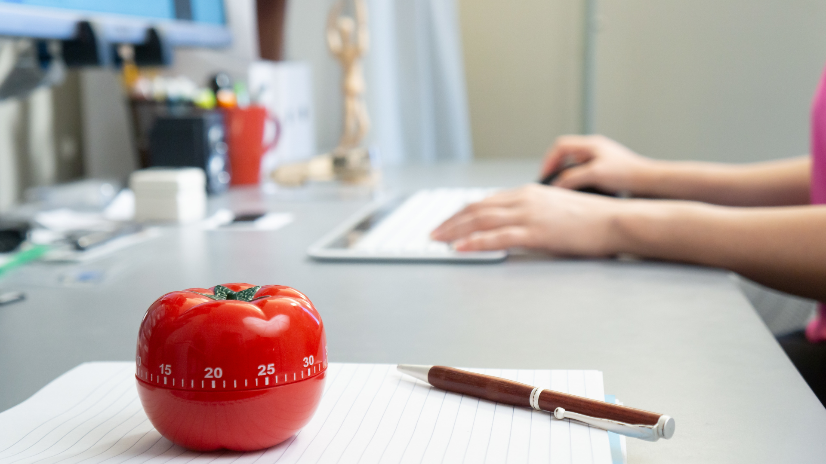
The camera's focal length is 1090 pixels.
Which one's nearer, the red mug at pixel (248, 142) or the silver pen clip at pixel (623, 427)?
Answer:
The silver pen clip, it seems.
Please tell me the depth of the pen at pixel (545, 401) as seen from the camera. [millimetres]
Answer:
Around 516 millimetres.
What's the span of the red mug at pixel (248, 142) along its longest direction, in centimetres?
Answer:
My estimate is 9.0 centimetres.
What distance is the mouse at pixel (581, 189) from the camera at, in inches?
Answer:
Roughly 41.0 inches.
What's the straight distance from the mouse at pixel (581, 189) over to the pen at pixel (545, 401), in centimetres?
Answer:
54.8 centimetres
